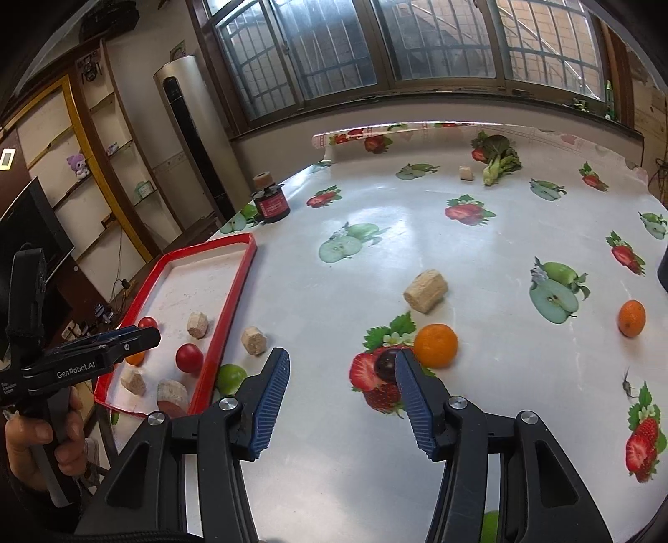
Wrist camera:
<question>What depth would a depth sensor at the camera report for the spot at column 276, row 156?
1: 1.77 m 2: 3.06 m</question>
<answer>1</answer>
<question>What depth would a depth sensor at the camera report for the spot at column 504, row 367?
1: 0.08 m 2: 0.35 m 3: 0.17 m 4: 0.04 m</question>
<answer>3</answer>
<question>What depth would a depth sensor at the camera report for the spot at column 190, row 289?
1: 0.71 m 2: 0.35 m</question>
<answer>2</answer>
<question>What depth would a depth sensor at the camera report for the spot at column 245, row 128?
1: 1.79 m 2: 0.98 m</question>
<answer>1</answer>
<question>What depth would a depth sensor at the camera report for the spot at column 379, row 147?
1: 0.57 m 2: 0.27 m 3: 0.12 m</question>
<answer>1</answer>
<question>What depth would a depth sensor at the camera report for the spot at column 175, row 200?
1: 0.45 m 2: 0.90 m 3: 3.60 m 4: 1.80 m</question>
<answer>4</answer>
